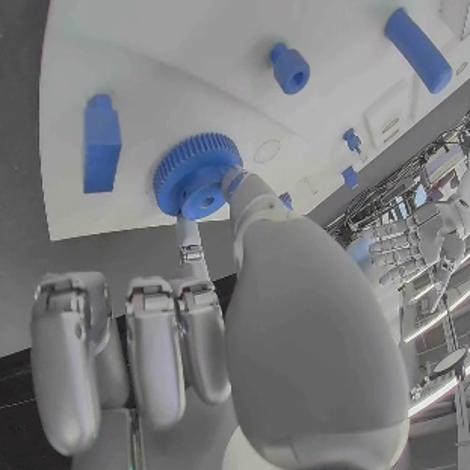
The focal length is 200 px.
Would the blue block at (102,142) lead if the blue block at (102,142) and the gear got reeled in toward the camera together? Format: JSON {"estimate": "yes"}
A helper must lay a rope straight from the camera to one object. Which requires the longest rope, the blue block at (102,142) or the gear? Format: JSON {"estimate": "the gear"}
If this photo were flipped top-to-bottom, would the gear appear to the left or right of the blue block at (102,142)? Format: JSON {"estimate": "right"}
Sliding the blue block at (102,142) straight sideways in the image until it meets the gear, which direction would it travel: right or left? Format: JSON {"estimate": "right"}
